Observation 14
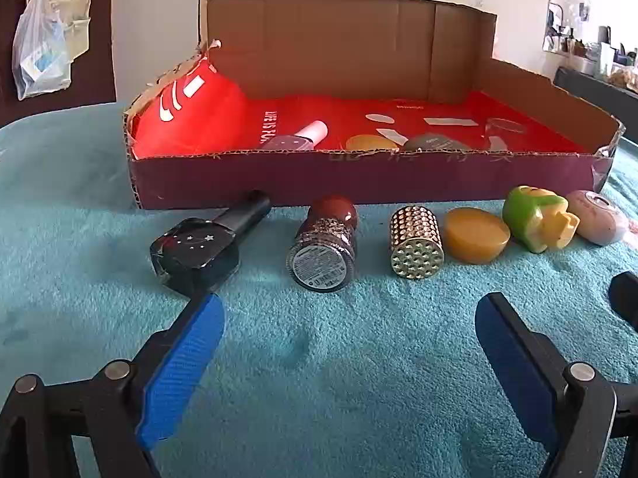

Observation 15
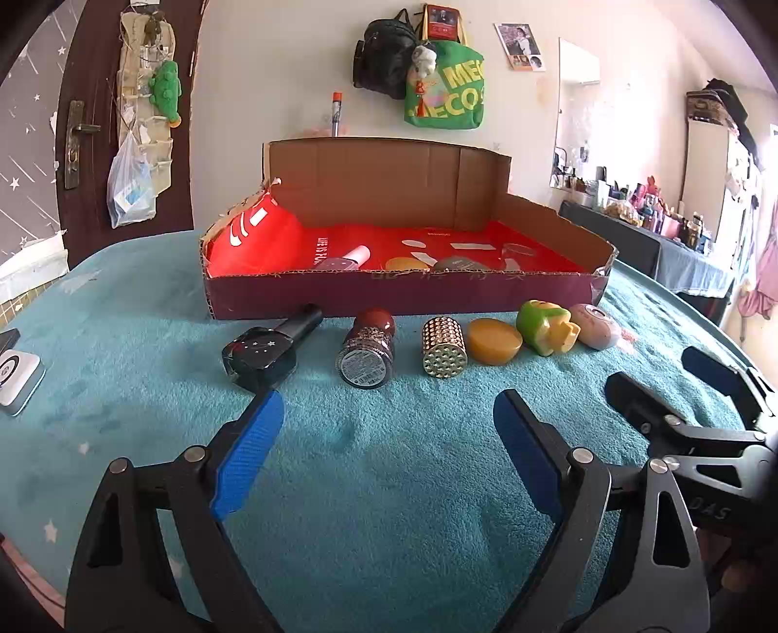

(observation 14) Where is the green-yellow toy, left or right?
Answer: Right
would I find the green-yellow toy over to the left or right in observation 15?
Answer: Right
